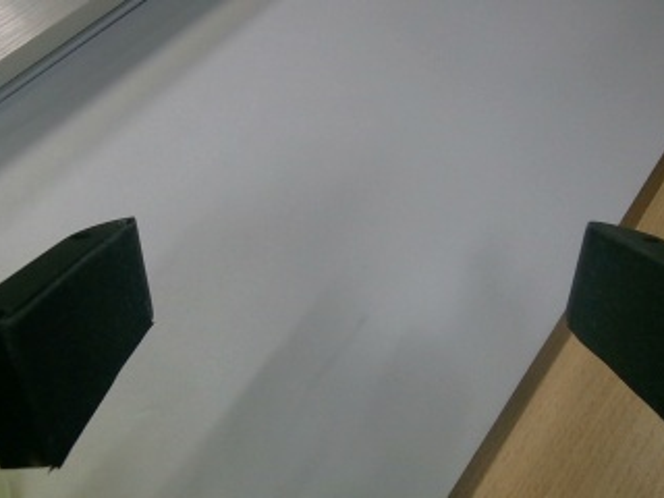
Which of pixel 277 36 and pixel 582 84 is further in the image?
pixel 277 36

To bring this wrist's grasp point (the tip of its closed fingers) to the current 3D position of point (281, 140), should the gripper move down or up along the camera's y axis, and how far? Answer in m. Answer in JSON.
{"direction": "up", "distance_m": 0.046}

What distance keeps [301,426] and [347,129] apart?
112mm

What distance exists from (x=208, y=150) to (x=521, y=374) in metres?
0.14

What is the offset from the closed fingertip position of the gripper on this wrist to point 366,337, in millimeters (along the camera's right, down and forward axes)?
(1, 24, 24)

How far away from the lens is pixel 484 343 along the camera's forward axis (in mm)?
131

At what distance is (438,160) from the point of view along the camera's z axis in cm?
16.7

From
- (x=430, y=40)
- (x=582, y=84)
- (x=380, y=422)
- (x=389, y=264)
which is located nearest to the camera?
(x=380, y=422)

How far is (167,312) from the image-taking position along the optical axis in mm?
147

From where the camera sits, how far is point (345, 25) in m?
0.21

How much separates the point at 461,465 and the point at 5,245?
0.17 meters

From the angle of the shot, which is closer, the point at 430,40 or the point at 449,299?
the point at 449,299

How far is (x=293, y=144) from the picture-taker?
0.18m

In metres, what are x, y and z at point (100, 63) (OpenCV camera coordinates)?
(-0.114, -0.091, 0.218)

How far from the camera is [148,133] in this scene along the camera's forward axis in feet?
0.62

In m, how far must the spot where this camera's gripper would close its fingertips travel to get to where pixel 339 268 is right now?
0.04

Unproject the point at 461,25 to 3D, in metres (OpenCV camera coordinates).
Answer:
(0.059, -0.101, 0.204)

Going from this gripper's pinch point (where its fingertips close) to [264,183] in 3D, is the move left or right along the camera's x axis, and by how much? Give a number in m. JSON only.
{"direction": "left", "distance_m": 0.034}

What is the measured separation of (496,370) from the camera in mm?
126

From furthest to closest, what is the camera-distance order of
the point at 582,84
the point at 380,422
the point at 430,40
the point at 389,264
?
the point at 430,40 → the point at 582,84 → the point at 389,264 → the point at 380,422

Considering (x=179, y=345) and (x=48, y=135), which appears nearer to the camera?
(x=179, y=345)

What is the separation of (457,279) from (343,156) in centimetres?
6.4

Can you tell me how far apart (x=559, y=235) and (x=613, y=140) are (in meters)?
0.05

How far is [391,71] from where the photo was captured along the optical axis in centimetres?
19.4

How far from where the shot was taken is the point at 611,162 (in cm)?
15.8

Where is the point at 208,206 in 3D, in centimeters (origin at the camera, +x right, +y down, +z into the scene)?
(-4.6, -1.6, 16.7)

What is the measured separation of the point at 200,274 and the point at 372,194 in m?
0.07
